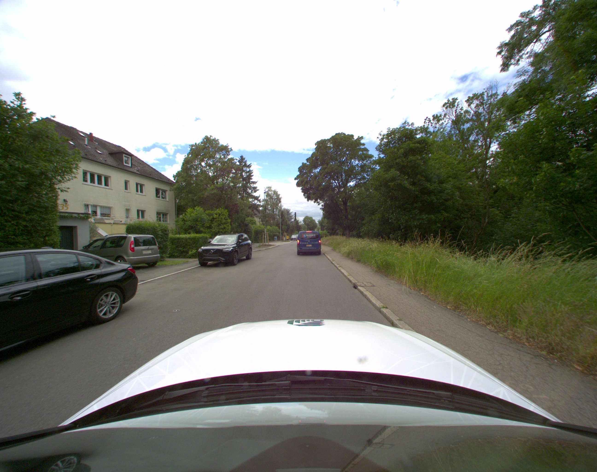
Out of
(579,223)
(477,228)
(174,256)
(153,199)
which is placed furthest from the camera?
(153,199)

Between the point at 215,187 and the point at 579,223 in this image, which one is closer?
the point at 579,223

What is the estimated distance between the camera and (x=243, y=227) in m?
36.3

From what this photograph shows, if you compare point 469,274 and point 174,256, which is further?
point 174,256

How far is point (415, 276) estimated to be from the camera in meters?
6.02

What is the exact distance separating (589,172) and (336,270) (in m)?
8.77

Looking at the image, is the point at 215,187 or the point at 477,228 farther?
the point at 215,187

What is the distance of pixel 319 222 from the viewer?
78516 mm

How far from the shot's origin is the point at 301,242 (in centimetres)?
1644

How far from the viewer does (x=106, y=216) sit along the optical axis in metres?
23.1

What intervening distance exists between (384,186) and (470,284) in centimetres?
1327

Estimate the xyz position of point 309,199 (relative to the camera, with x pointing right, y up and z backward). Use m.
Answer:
(1.26, 6.36, -41.08)

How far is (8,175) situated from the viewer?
7.23 m

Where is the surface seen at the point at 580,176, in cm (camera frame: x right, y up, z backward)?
(932, 192, -749)

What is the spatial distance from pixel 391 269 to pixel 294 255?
10.2 meters

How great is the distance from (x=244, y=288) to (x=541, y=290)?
620 cm

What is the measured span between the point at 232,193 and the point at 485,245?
25.2m

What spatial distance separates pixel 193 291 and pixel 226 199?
20599 millimetres

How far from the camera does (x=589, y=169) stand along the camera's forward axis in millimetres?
7190

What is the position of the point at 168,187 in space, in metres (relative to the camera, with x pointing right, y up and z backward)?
(-17.55, 6.01, -29.16)

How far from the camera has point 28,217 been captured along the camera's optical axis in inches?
311

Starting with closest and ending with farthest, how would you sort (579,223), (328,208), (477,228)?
(579,223) < (477,228) < (328,208)

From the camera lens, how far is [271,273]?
9.16 meters
